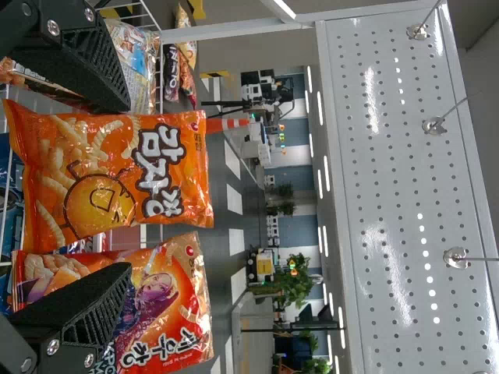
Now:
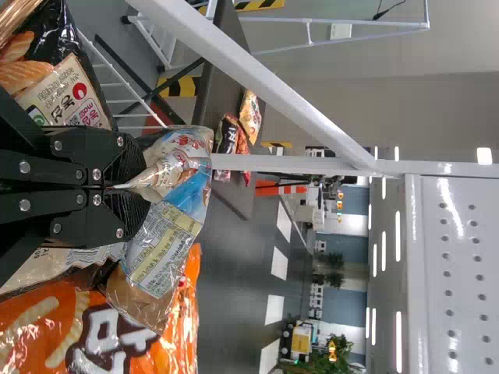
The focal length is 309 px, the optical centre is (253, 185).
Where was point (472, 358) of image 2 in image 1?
[358, 116]
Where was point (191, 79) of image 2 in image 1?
[113, 9]
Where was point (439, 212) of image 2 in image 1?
[337, 41]
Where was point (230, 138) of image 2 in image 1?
[172, 57]
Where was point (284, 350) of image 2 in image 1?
[251, 275]
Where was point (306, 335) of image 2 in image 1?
[268, 259]
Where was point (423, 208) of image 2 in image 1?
[327, 40]
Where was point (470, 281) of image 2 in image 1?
[356, 77]
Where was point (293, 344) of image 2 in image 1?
[258, 269]
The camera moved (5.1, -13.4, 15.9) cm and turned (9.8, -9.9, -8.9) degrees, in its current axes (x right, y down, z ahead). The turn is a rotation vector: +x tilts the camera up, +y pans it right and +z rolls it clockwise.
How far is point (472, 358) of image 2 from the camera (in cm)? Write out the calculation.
Match in image 1: (358, 116)
Lens distortion: small
Corrected for the turn = (358, 116) rotated by (-9.8, 9.9, 8.9) degrees = (425, 189)
Shift in y = 189 - 358 = -169 px
Pixels from centre = 189 - 185 = 4 px
Depth = (focal length * move down - pixels from centre * move ahead) / shift = (309 * (-13.4) - 4 * 15.9) / (-169) = (-4140.6 - 63.6) / (-169) = -4204.2 / (-169) = 24.9 cm
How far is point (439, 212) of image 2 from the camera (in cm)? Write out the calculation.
Match in image 1: (337, 41)
Lens distortion: small
Corrected for the turn = (337, 41) rotated by (-9.8, 9.9, 8.9) degrees = (409, 112)
Shift in y = 112 - 212 = -100 px
Pixels from centre = 112 - 185 = -73 px
Depth = (focal length * move down - pixels from centre * move ahead) / shift = (309 * (-13.4) - (-73) * 15.9) / (-100) = (-4140.6 - (-1160.7)) / (-100) = -2979.9 / (-100) = 29.8 cm
